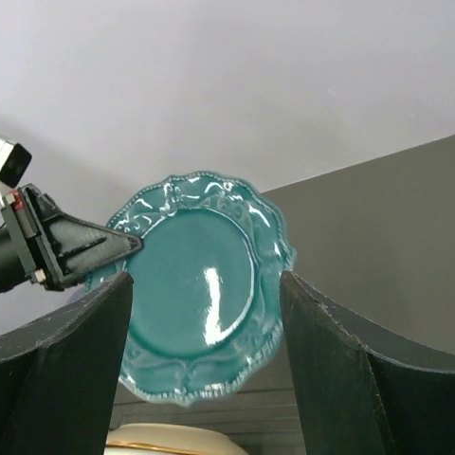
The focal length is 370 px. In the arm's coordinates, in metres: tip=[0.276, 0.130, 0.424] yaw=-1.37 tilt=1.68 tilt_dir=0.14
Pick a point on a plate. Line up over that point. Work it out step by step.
Plate: pixel (205, 329)
Spot straight below the gripper: below the picture
Offset right in the picture: about -0.083 m
Offset up in the picture: about 0.076 m
Picture right, in the arm's axes = (cos(yaw), sin(yaw)) = (cos(-1.37), sin(-1.37)) = (0.199, -0.980)
Picture up, in the arm's axes = (-sin(yaw), cos(yaw)) = (0.980, 0.199)
Move = offset right * picture right + offset up * picture up = -0.083 * (0.199, -0.980) + 0.076 * (0.980, 0.199) = (0.058, 0.096) m
Target = tip + move = (0.276, 0.130) + (0.058, 0.096) = (0.334, 0.226) m
Length of the move = sqrt(0.058^2 + 0.096^2) = 0.112 m
Lined up before moving (within 0.02 m)? 0.112 >= 0.02, so no
